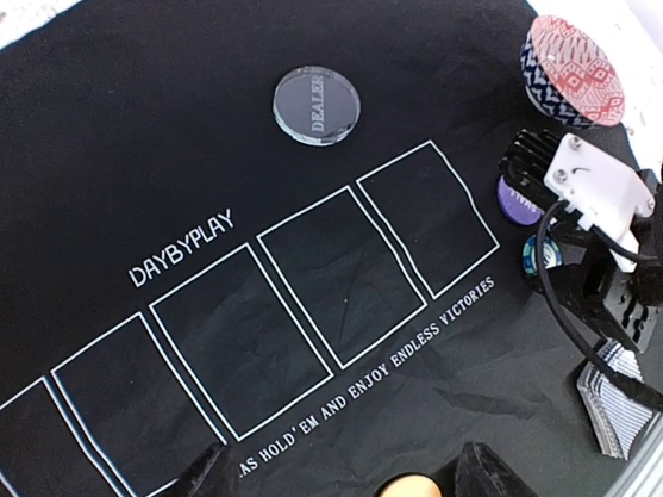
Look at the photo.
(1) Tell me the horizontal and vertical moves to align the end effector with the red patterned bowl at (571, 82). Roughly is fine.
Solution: 22 centimetres to the right, 10 centimetres up
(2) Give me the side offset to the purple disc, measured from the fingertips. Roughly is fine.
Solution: 14 centimetres to the right
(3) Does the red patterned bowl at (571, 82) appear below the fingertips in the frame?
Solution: no
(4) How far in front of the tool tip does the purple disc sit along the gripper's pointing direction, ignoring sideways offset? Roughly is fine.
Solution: 22 centimetres
